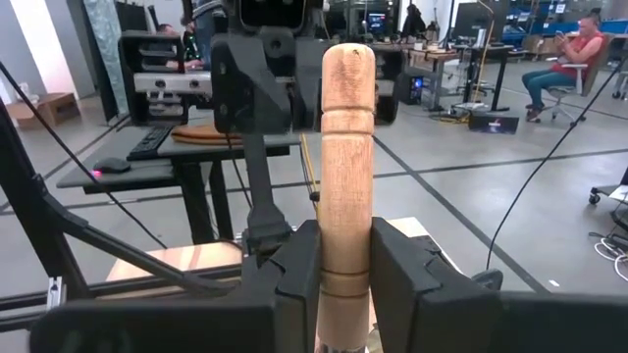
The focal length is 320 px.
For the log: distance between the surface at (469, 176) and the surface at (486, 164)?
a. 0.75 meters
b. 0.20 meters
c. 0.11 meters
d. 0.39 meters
d. 0.39 meters
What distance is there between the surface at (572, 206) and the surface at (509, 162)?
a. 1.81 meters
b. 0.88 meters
b. 0.88 meters
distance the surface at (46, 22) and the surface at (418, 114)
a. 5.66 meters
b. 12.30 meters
a. 5.66 meters
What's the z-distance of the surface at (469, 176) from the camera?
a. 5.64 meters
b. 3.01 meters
b. 3.01 meters
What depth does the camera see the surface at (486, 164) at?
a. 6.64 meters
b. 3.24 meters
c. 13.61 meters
b. 3.24 meters
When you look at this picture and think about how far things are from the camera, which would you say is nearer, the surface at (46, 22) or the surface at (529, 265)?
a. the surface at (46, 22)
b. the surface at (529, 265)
b. the surface at (529, 265)
